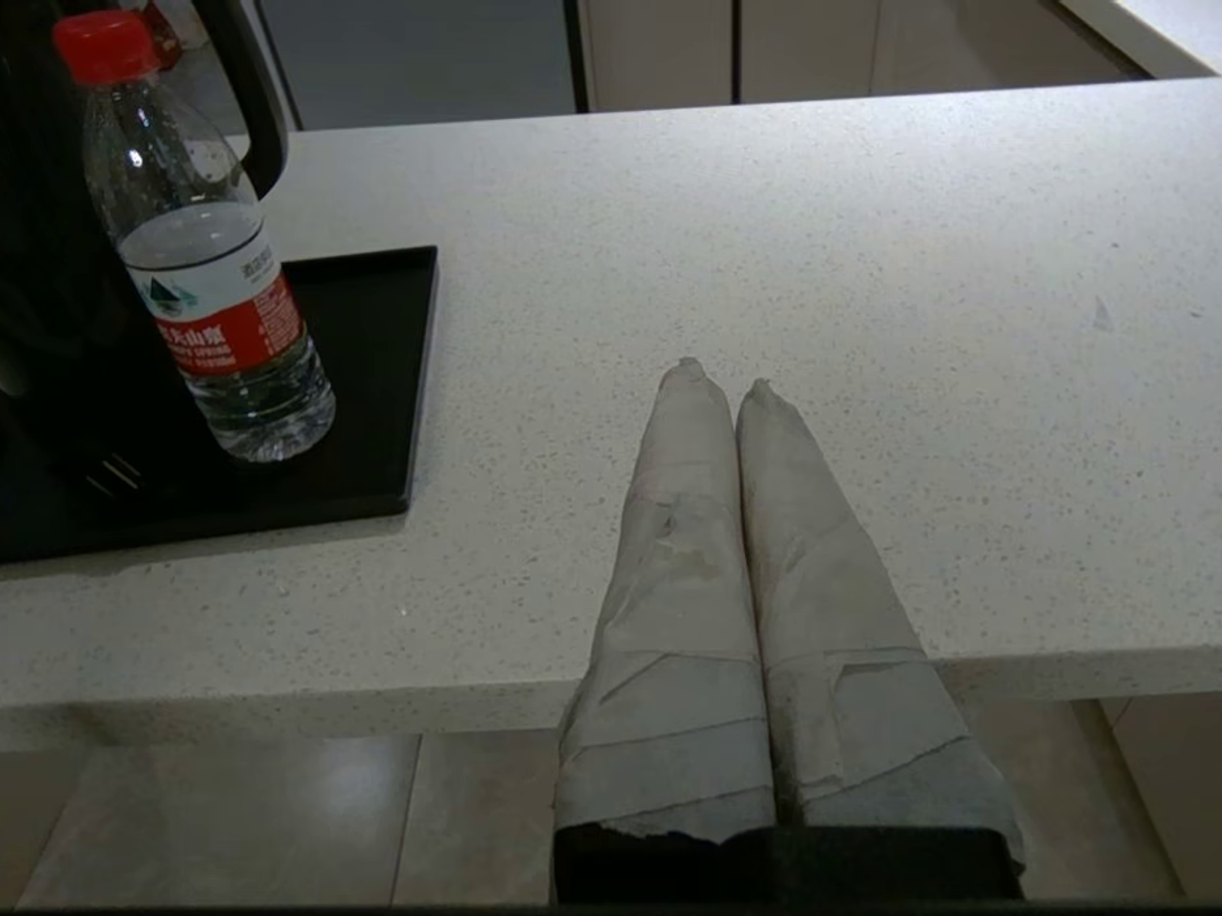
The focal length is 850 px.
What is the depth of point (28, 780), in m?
1.165
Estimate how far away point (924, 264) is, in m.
0.566
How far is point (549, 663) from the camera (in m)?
0.358
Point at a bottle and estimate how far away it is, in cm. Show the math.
Location: (170, 187)
Edges: (124, 264), (255, 199)
Apparent size = sqrt((255 - 124)^2 + (264 - 199)^2) = 146 px
Real size: about 6.3 cm
Distance = focal length * real size / apparent size = 850 * 6.3 / 146 = 36.7 cm
